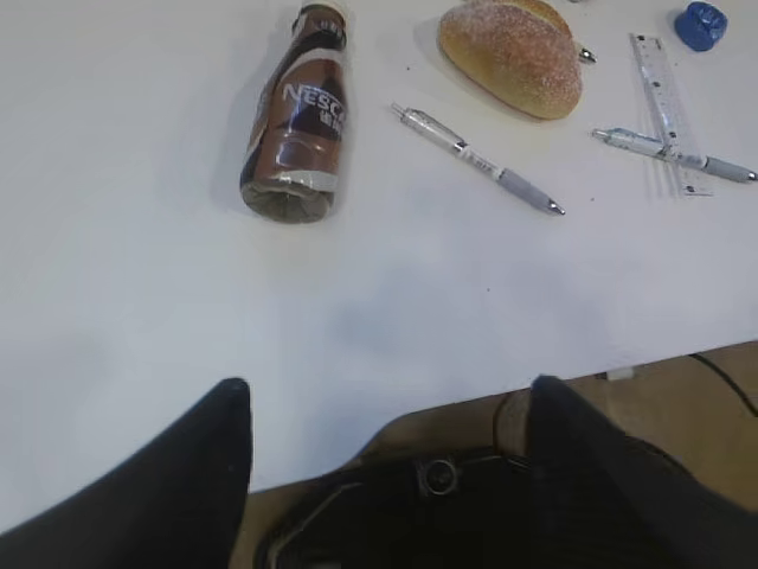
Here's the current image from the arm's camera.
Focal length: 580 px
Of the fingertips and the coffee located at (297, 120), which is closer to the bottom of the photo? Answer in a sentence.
The fingertips are nearer the bottom of the photo than the coffee located at (297, 120).
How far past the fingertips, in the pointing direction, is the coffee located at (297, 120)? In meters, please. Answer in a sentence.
Only counting the approach direction, the coffee located at (297, 120) is forward of the fingertip plane by 0.25 meters.
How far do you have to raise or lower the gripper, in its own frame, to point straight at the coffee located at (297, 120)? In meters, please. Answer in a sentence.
For the arm to point straight at the coffee located at (297, 120), its up/down shift in the end effector's frame is 0.03 meters up.
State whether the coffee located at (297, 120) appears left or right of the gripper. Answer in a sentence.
Compared with the jaws, the coffee located at (297, 120) is off to the left.
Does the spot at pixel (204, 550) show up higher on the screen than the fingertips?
No.
